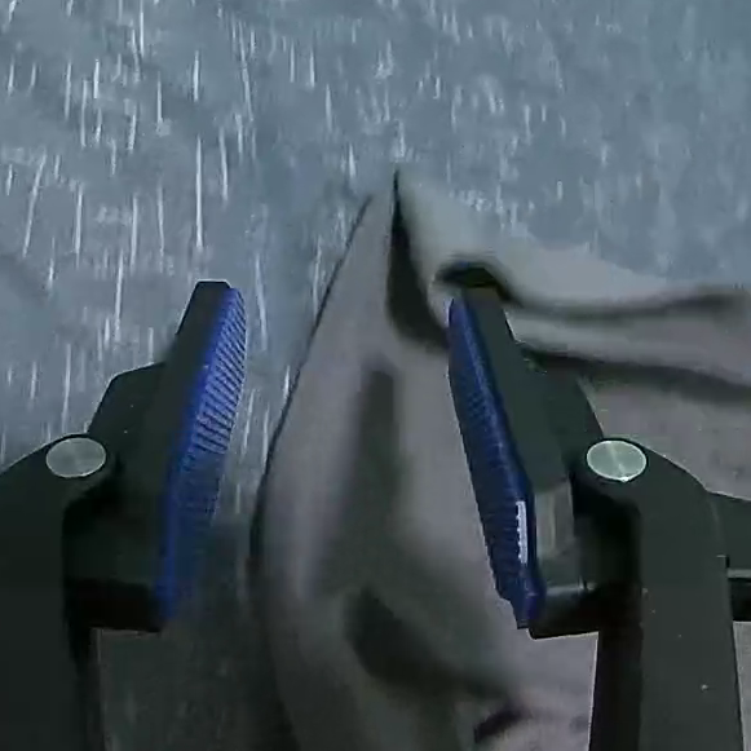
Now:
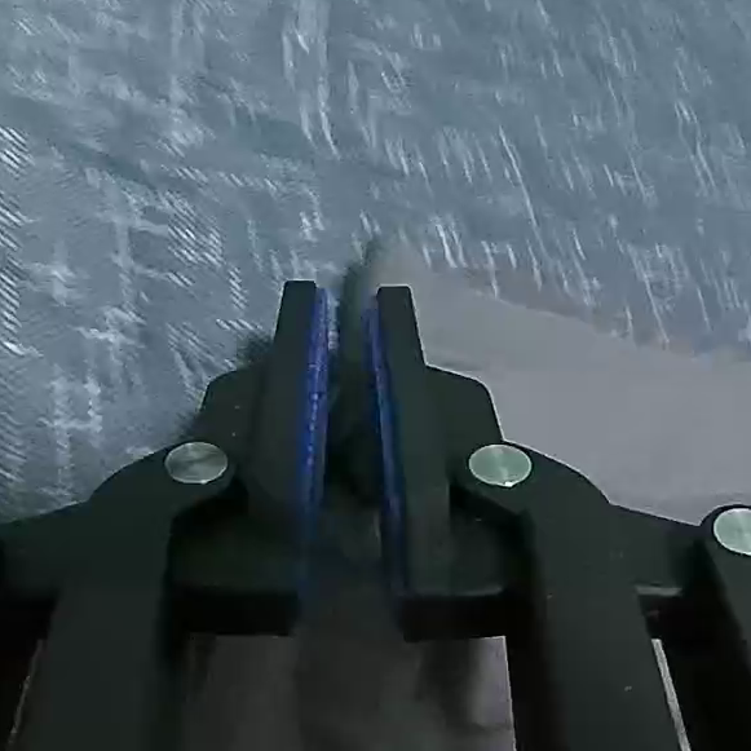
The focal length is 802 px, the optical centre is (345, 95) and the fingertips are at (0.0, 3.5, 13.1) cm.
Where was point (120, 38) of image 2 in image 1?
out of view
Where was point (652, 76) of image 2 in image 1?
out of view
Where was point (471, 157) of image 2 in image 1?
[512, 36]
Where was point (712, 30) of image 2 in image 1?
out of view
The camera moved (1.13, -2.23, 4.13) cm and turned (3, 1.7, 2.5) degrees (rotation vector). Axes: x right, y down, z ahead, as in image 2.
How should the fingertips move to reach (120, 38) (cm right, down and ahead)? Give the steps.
Match in image 1: out of view, so can't triangulate
Depth ≈ 17.1 cm
Right of the camera = (x - centre x) * depth / focal length = (120 - 345) * 17.1 / 802 = -4.8 cm
Down from the camera = (y - centre y) * depth / focal length = (38 - 95) * 17.1 / 802 = -1.2 cm
From the fingertips = (right, down, depth) - fingertips = (-4.8, -1.2, 17.1) - (0.0, 3.5, 13.1) = (-4.8, -4.7, 4.0) cm
Between the fingers? no
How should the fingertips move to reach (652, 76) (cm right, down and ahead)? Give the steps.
Match in image 1: out of view, so can't triangulate
Depth ≈ 26.9 cm
Right of the camera ≈ 10.9 cm
Down from the camera ≈ -0.7 cm
From the fingertips = (right, down, depth) - fingertips = (10.9, -0.7, 26.9) - (0.0, 3.5, 13.1) = (10.9, -4.2, 13.8) cm
Between the fingers? no
